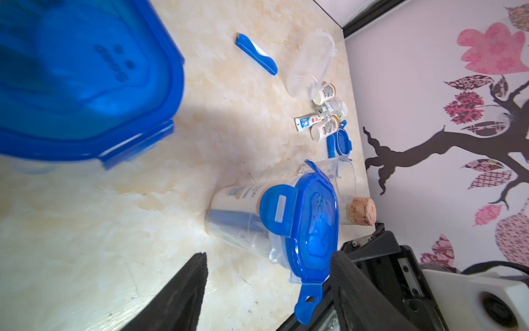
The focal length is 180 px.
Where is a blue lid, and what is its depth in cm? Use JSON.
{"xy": [92, 77], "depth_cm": 7.3}
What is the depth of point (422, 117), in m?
0.62
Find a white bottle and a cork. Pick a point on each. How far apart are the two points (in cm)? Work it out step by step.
White bottle: pixel (326, 128), depth ~ 45.5 cm
Cork: pixel (361, 208), depth ~ 34.0 cm
Offset across the image ~ 15.8 cm
Depth offset = 45.5 - 34.0 = 11.5 cm
Total distance = sqrt(offset across the image**2 + depth offset**2) = sqrt(15.8**2 + 11.5**2) = 19.5 cm
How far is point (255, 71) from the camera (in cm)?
34.7
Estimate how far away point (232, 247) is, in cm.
26.5
